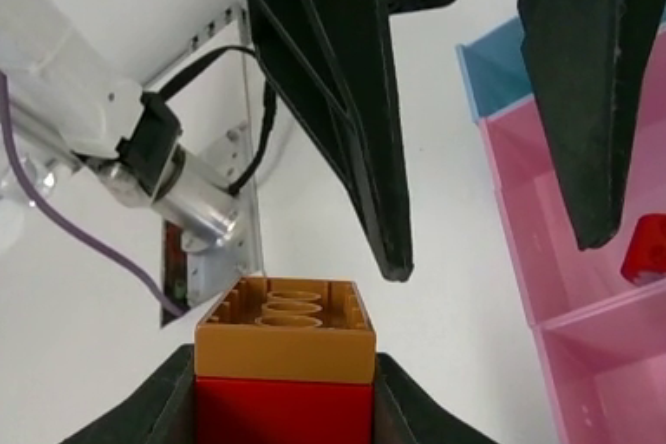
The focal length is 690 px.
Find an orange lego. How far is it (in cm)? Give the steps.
Position in the image: (274, 330)
Edge pixels: (201, 325), (374, 334)
Apparent size = sqrt((374 - 201)^2 + (334 - 325)^2) = 173 px
Actual size ≈ 3.0 cm
Distance from the camera = focal length * actual size / apparent size = 690 * 3.0 / 173 = 12.0 cm
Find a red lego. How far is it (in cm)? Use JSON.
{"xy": [264, 430], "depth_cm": 12.0}
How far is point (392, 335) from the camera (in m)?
0.492
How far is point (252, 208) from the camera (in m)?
0.657
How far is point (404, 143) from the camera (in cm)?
57.2
